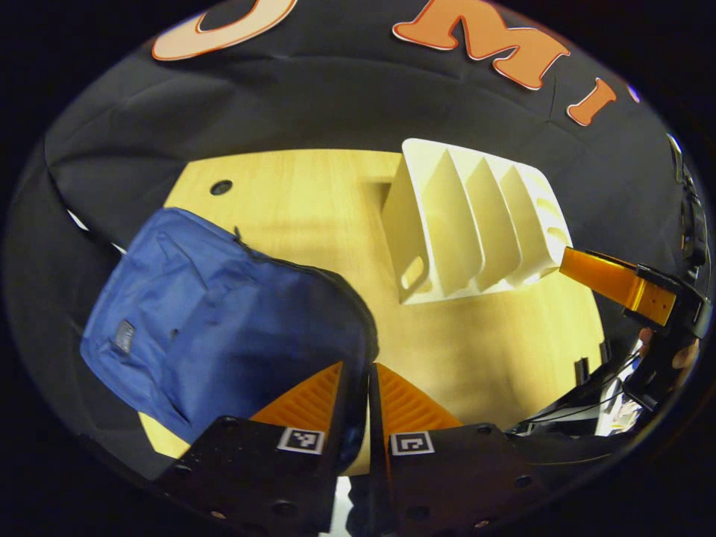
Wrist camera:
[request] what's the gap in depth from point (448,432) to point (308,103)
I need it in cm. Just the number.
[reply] 32.1
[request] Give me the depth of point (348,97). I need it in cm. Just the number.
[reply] 38.0
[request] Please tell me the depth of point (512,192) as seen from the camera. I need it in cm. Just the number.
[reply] 41.7
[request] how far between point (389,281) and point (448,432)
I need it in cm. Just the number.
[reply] 37.8
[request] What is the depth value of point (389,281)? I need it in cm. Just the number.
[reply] 43.8
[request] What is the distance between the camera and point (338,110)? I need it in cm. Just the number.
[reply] 41.7
